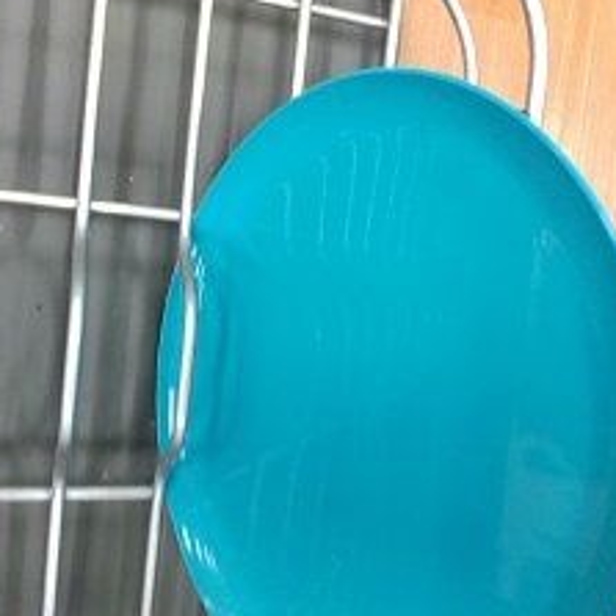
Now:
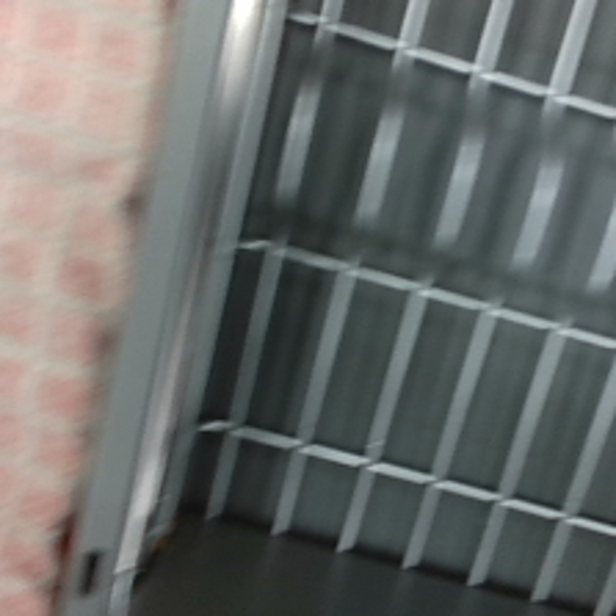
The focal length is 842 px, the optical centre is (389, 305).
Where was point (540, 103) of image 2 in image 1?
out of view
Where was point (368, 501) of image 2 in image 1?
out of view
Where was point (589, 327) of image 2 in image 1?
out of view
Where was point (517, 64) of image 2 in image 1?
out of view
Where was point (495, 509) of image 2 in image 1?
out of view
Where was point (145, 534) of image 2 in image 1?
out of view
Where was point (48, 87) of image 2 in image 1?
out of view
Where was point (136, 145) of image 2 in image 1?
out of view
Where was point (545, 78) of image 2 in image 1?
out of view
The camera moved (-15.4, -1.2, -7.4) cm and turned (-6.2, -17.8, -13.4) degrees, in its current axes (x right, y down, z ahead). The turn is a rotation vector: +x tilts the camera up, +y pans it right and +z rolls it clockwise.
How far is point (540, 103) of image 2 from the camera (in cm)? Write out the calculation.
Match in image 1: out of view, so can't triangulate
Estimated depth ≈ 35.0 cm
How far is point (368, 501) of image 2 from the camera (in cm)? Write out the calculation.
Match in image 1: out of view, so can't triangulate
Estimated depth ≈ 38.7 cm
